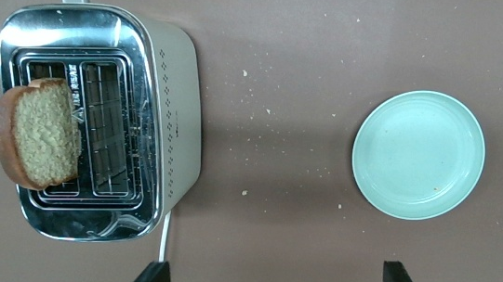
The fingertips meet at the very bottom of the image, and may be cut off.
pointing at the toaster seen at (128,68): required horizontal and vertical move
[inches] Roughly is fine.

6 to the left / 4 up

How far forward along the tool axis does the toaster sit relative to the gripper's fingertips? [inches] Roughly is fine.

8

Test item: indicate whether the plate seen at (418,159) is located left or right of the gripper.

right

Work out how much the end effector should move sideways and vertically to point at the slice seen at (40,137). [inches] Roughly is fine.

9 to the left / 2 up

